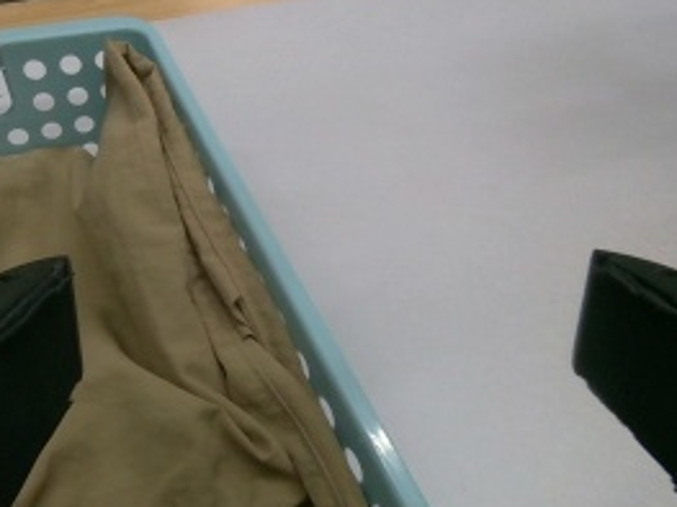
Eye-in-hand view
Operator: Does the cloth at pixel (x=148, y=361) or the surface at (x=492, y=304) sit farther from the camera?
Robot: That would be the surface at (x=492, y=304).
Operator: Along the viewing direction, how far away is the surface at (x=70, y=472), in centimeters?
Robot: The surface at (x=70, y=472) sits about 12.8 cm away.
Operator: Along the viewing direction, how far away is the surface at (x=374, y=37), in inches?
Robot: 16.2 in.
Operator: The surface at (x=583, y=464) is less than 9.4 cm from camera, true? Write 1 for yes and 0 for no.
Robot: 0
